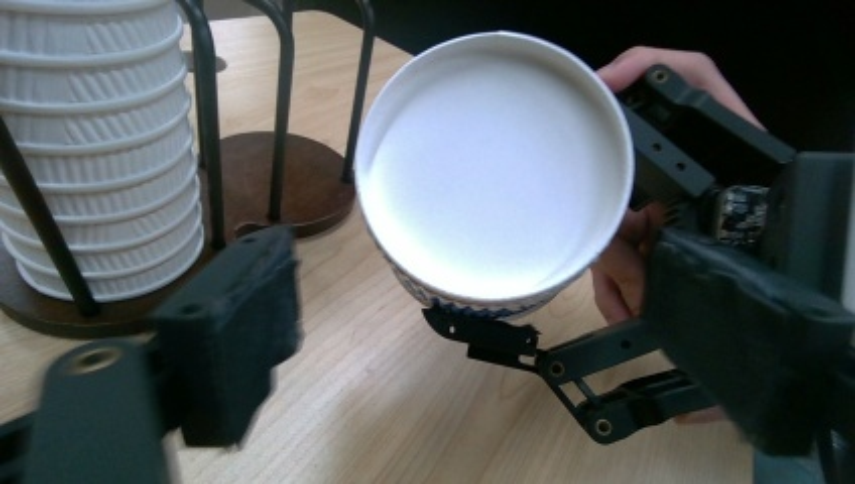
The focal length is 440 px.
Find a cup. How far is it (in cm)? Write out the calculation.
Location: (495, 148)
Opposite edges: (388, 257), (599, 81)
Size in the image = √((599 - 388)² + (257 - 81)²) = 275 px
Physical size ≈ 5.9 cm
Depth = focal length · physical size / size in the image = 440 · 5.9 / 275 = 9.4 cm
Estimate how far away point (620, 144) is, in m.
0.093
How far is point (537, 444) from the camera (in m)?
0.210
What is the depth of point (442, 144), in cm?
9.8
